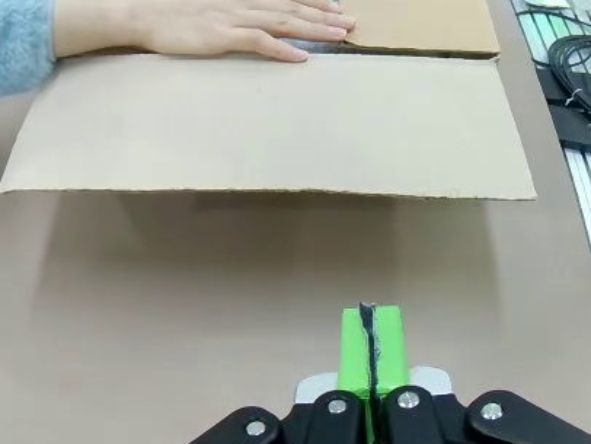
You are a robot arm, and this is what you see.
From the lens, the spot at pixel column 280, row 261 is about 394 millimetres away.
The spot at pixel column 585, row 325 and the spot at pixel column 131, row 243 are 359 millimetres apart.
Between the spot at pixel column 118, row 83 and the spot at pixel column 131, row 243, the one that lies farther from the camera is the spot at pixel column 131, row 243.
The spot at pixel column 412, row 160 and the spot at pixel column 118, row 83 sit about 208 millimetres from each other.
